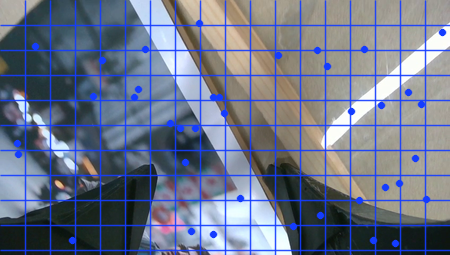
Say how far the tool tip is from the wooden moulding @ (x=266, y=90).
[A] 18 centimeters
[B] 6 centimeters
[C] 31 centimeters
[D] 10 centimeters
B
